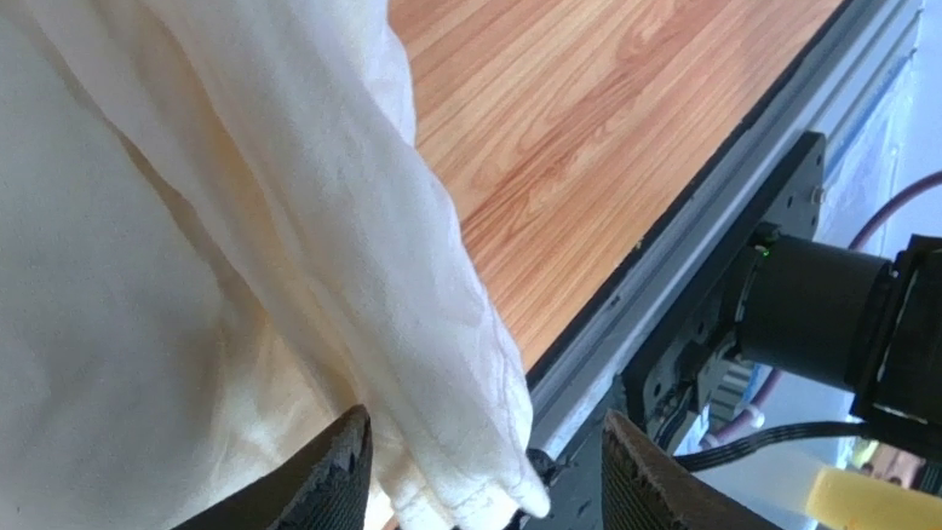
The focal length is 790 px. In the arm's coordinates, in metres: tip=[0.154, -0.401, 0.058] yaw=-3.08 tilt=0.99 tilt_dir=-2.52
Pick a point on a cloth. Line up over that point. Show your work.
Cloth: pixel (92, 201)
Spot straight below the gripper: (484, 425)
Offset right in the picture: about -0.044 m
Offset up in the picture: about 0.045 m
Picture right, in the arm's axes = (cos(yaw), sin(yaw)) = (cos(-3.08), sin(-3.08)) = (-0.998, -0.062)
Picture up, in the arm's axes = (-sin(yaw), cos(yaw)) = (0.062, -0.998)
Move = offset right * picture right + offset up * picture up = -0.044 * (-0.998, -0.062) + 0.045 * (0.062, -0.998) = (0.047, -0.042) m
Goal = tip + move = (0.154, -0.401) + (0.047, -0.042) = (0.201, -0.443) m
Length of the move = sqrt(0.047^2 + (-0.042)^2) = 0.063 m
Lined up before the move (within 0.02 m)? 0.063 >= 0.02, so no
